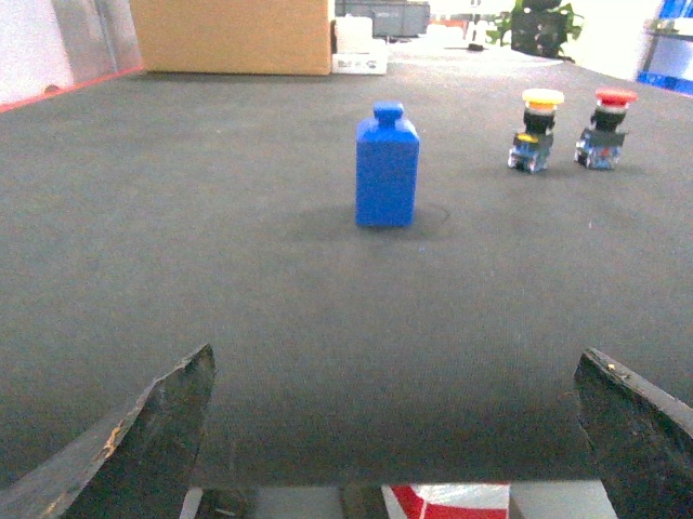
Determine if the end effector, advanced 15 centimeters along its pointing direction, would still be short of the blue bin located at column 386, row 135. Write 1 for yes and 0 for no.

1

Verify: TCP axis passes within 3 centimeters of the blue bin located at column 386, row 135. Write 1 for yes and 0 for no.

1

